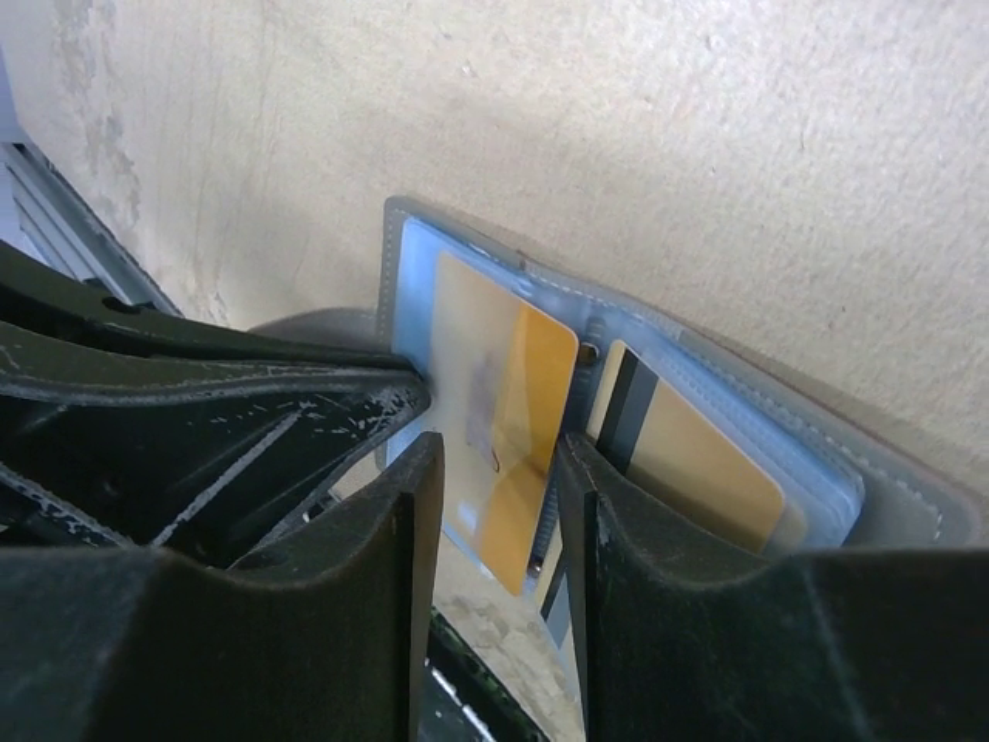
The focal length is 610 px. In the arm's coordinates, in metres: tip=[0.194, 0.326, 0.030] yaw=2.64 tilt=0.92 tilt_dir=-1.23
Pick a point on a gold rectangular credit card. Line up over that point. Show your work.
Gold rectangular credit card: pixel (502, 356)
Spot straight below the gripper: (524, 432)
Offset right in the image ≈ -0.007 m
Offset up in the image ≈ 0.019 m
Image right, in the arm's axes = (cos(yaw), sin(yaw)) = (cos(2.64), sin(2.64)) = (-0.877, 0.481)
Image up, in the arm's axes = (-sin(yaw), cos(yaw)) = (-0.481, -0.877)
Move = offset right * image right + offset up * image up = -0.007 * (-0.877, 0.481) + 0.019 * (-0.481, -0.877) = (-0.003, -0.020) m
Target = tip + move = (0.194, 0.326) + (-0.003, -0.020) = (0.191, 0.306) m
Length of the move = sqrt((-0.003)^2 + (-0.020)^2) = 0.02022 m
Lined up already (within 0.02 m)? 0.02022 >= 0.02, so no
